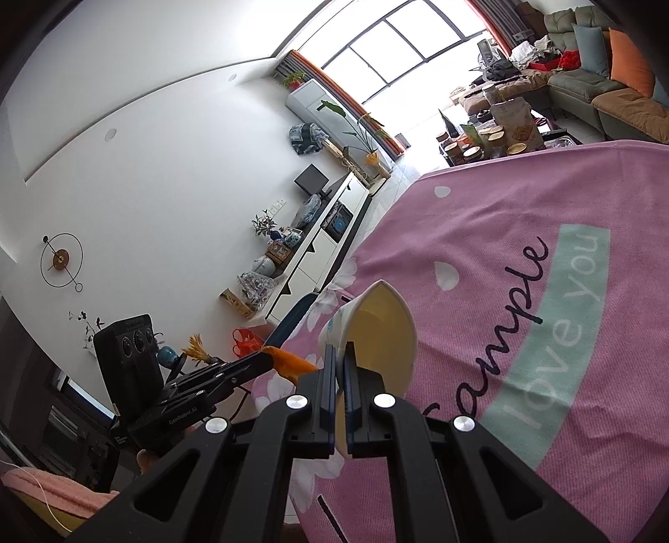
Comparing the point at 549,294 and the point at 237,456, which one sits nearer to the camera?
the point at 237,456

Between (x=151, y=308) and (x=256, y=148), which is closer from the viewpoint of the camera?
(x=151, y=308)

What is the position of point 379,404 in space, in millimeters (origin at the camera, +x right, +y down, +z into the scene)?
(14, 37, 76)

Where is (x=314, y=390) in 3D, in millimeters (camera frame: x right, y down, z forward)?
(-8, 37, 89)

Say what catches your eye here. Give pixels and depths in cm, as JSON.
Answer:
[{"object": "paper cup", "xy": [379, 334], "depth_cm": 14.9}]

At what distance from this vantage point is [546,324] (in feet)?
0.374

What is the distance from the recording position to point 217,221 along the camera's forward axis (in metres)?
1.929

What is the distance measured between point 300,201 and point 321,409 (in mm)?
2705

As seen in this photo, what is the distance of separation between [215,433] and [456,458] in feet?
0.233

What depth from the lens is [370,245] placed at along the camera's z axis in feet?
1.104

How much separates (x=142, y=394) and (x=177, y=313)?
1.722 meters

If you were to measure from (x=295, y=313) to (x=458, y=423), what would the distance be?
475mm

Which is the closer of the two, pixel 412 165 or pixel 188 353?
pixel 188 353

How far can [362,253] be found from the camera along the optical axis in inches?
13.38

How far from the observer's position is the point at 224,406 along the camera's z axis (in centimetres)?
159.3

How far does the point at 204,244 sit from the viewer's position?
1817mm

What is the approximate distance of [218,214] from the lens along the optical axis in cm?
195.1

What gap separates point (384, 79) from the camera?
3466 mm
